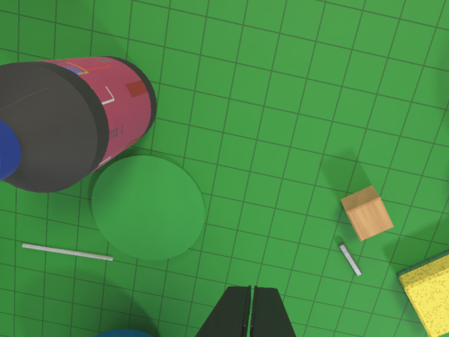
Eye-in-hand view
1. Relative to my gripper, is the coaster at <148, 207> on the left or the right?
Left
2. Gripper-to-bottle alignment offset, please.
9.8 cm to the left / 3.7 cm up
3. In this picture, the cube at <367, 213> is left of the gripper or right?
Right
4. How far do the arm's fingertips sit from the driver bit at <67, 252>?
28.3 cm
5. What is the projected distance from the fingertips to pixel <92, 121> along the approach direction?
9.4 cm
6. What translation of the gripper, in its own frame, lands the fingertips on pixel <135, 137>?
9.2 cm to the left / 1.4 cm up / 16.4 cm forward
